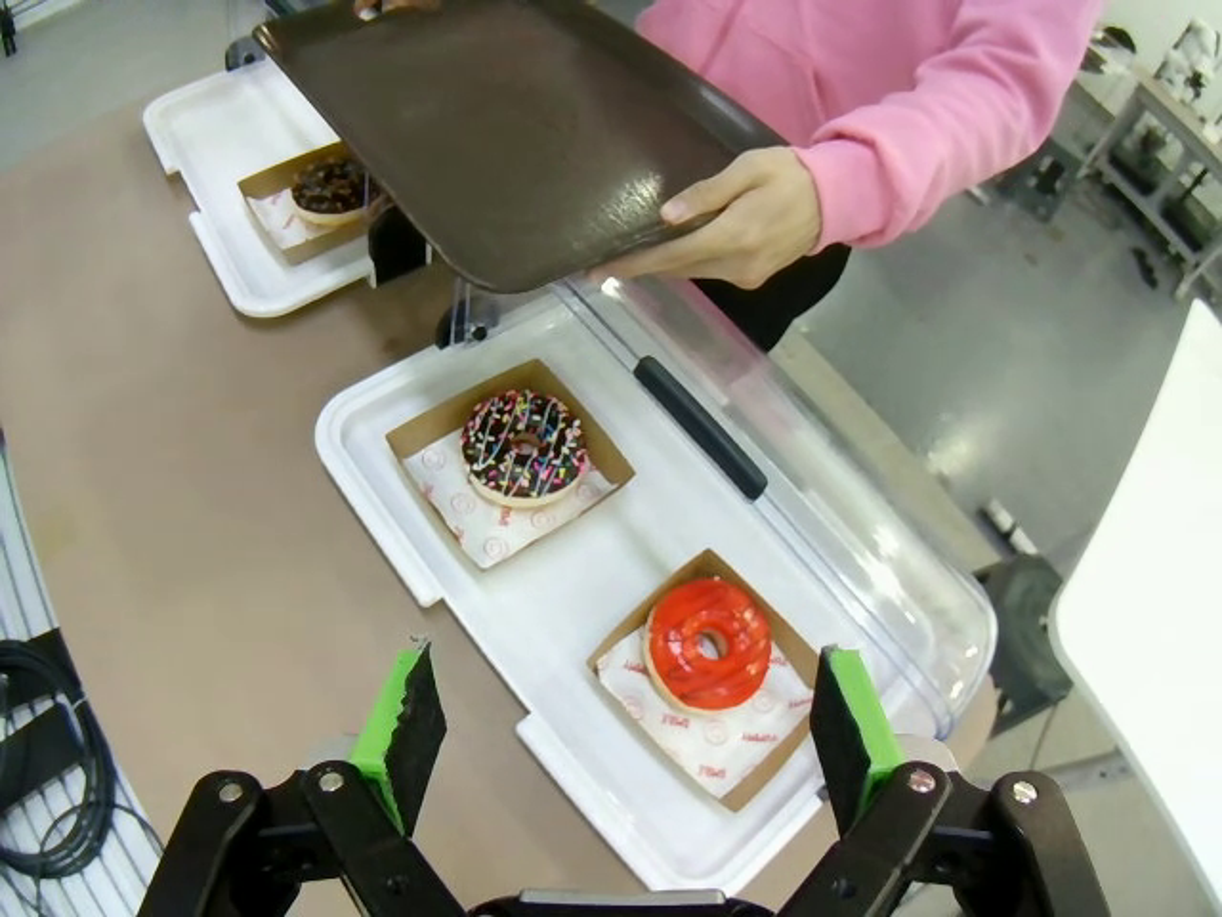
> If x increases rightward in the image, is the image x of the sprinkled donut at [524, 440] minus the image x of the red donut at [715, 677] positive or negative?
Negative
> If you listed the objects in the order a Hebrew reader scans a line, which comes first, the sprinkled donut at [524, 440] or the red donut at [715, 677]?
The red donut
